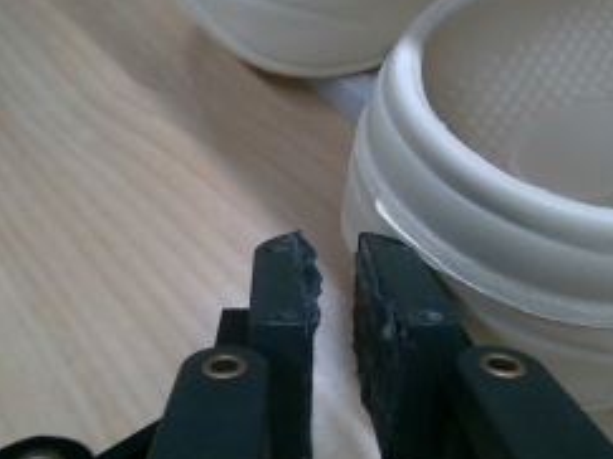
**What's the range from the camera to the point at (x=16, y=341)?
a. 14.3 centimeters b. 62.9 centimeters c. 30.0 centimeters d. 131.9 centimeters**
a. 14.3 centimeters

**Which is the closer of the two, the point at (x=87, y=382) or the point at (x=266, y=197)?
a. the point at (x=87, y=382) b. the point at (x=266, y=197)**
a. the point at (x=87, y=382)

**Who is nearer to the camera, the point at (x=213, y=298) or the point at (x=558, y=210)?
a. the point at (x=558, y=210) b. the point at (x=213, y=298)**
a. the point at (x=558, y=210)

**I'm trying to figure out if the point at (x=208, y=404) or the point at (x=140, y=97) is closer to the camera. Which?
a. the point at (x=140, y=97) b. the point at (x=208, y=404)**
b. the point at (x=208, y=404)

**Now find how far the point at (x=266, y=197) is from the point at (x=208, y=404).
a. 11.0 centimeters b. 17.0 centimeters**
a. 11.0 centimeters

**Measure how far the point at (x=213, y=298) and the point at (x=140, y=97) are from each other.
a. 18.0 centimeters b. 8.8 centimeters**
b. 8.8 centimeters

